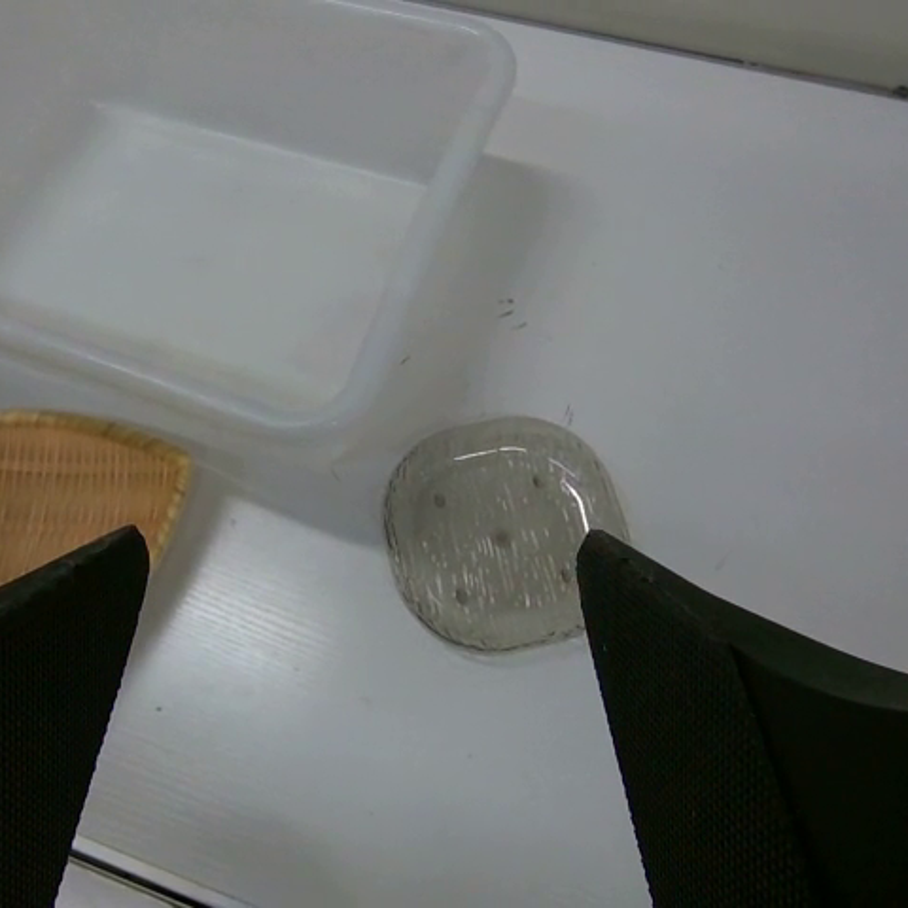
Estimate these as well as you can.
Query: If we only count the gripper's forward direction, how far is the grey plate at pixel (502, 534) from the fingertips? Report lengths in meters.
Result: The grey plate at pixel (502, 534) is 0.178 m ahead.
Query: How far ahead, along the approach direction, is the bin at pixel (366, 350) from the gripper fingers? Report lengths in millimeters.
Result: 204 mm from the fingertips.
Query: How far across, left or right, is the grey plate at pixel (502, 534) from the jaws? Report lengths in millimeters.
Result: 75 mm to the right or so.
